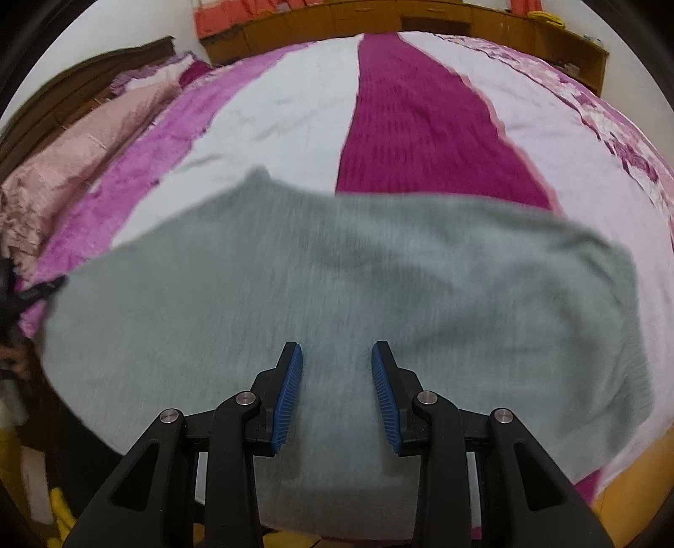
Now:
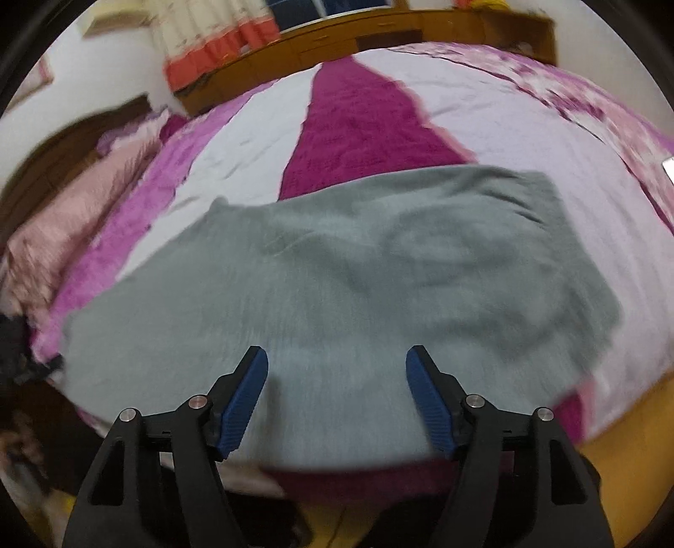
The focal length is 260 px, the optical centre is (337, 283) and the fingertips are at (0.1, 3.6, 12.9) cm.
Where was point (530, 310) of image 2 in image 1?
[594, 392]
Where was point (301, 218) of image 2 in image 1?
[381, 229]
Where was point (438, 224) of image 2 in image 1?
[542, 284]
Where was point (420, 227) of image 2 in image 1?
[525, 284]
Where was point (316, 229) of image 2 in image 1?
[401, 251]
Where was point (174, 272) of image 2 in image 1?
[191, 255]
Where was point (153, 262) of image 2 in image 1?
[164, 234]
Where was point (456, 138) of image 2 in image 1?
[536, 166]
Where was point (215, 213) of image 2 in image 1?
[254, 189]
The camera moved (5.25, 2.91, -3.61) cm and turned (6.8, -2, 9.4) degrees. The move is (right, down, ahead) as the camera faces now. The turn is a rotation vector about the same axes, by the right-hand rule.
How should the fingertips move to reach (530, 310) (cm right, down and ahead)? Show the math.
In image 1: (594, 392)
Lens distortion: too large to triangulate
Depth ≈ 10.1 cm
Right of the camera ≈ 9.5 cm
Down from the camera ≈ 1.3 cm
From the fingertips = (right, down, depth) - fingertips = (9.5, 1.3, 10.1) - (0.1, 3.6, 12.9) = (9.4, -2.3, -2.8) cm
Between the fingers? no
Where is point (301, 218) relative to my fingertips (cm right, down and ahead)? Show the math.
In image 1: (381, 229)
Lens distortion: small
Corrected for the turn = (381, 229) rotated by (-6.8, 2, -9.4) degrees = (383, 253)
Disparity in x = 383 - 301 = 82 px
Pixels from centre = 383 - 337 = 46 px
Depth = (focal length · move right - pixels from centre · move ahead) / disparity = (260 · 5.25 - 46 · (-3.61)) / 82 = (1365 - (-166.06)) / 82 = 1531.06 / 82 = 18.7 cm
Right of the camera = (x - centre x) · depth / focal length = (301 - 337) · 18.7 / 260 = -2.6 cm
Down from the camera = (y - centre y) · depth / focal length = (218 - 283) · 18.7 / 260 = -4.7 cm
From the fingertips = (right, down, depth) - fingertips = (-2.6, -4.7, 18.7) - (0.1, 3.6, 12.9) = (-2.7, -8.3, 5.8) cm
Between the fingers? no
